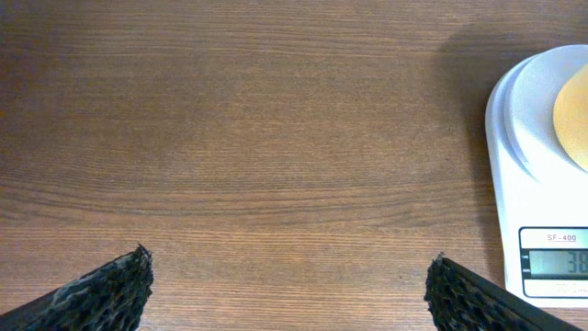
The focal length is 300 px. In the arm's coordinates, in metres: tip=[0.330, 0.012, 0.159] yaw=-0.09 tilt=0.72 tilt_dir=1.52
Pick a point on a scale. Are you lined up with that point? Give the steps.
Scale: at (542, 211)
Where the gripper would land if it went straight down: (299, 256)
Gap right in the picture ≈ 0.199 m
Gap up in the picture ≈ 0.038 m
Picture right, in the arm's axes = (cos(yaw), sin(yaw)) = (cos(-0.09), sin(-0.09)) = (0.996, -0.090)
Picture up, in the arm's axes = (-sin(yaw), cos(yaw)) = (0.090, 0.996)
Move = gap right · picture right + gap up · picture up = 0.199 · (0.996, -0.090) + 0.038 · (0.090, 0.996) = (0.202, 0.020) m
Target = tip + move = (0.330, 0.012) + (0.202, 0.020) = (0.532, 0.032) m
Length of the move = √(0.202² + 0.020²) = 0.203 m
Lined up (within 0.02 m)? 0.203 ≥ 0.02, so no
